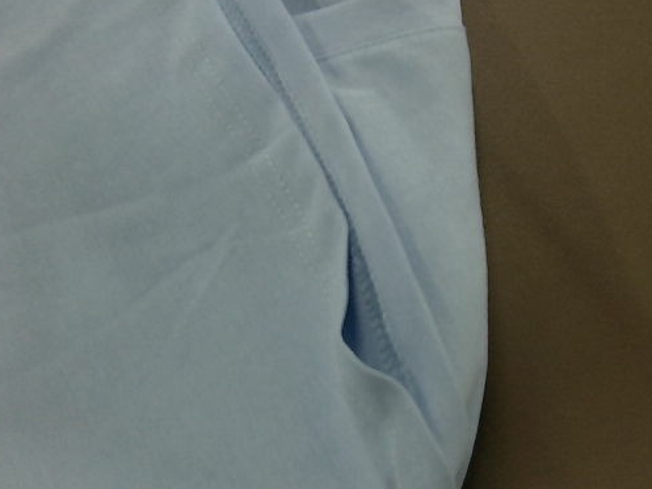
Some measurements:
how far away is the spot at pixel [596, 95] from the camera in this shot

The camera is separated from the spot at pixel [596, 95] by 18.1 cm.

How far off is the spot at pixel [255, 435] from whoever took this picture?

Relative to the camera, the spot at pixel [255, 435] sits at a depth of 18.1 cm.

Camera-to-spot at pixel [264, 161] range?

The z-distance from the camera to the spot at pixel [264, 161] is 19.3 cm.

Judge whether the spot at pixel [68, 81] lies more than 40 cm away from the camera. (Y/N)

N

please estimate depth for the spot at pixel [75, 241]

The photo places the spot at pixel [75, 241] at a depth of 20.4 cm.

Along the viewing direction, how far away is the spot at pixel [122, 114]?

The spot at pixel [122, 114] appears at a camera distance of 20.2 cm.

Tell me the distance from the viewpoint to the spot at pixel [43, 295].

The spot at pixel [43, 295] sits 20.3 cm from the camera.

